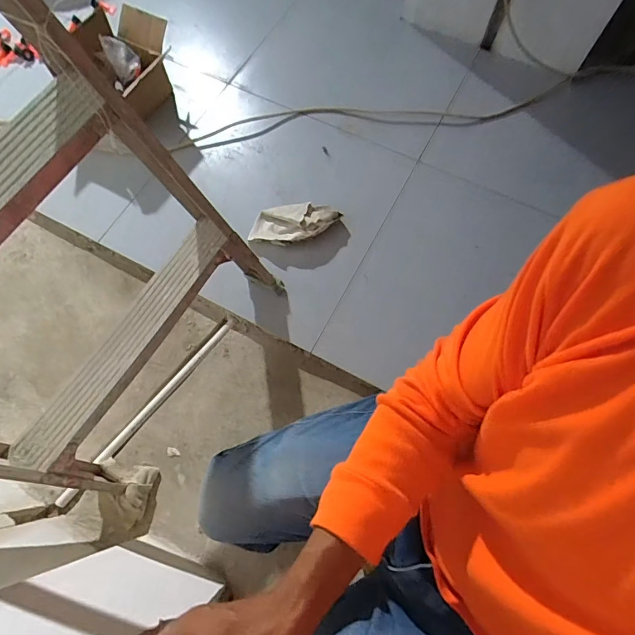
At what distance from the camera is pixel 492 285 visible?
40.95 inches

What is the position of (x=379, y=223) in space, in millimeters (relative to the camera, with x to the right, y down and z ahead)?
(157, -239, 1049)

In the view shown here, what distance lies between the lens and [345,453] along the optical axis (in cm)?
54.6

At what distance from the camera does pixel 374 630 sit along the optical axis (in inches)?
19.85

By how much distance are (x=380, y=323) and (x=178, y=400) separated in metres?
0.483

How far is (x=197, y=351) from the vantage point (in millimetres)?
943

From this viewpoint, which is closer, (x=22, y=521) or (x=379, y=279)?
(x=22, y=521)

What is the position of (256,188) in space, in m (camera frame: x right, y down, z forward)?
(-0.157, -0.335, 1.069)

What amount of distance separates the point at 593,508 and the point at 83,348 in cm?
99.7

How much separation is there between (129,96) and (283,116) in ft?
1.275

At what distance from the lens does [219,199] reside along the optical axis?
1093mm

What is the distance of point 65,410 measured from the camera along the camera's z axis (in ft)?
2.117

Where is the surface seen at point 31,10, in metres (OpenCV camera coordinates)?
(-0.265, -0.284, 0.381)

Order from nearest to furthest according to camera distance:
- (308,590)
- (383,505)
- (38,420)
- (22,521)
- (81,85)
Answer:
(308,590), (383,505), (81,85), (38,420), (22,521)

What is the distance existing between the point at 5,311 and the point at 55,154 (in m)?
0.696

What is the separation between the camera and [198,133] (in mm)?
1150

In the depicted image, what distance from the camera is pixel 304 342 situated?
916 millimetres

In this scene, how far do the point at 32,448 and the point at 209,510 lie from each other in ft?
0.971

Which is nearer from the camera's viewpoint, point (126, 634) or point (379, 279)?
point (126, 634)

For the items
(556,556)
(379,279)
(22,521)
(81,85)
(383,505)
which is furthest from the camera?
(379,279)

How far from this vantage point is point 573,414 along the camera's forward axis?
0.231 meters

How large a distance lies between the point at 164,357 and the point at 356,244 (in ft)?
1.740

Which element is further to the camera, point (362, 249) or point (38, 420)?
point (362, 249)
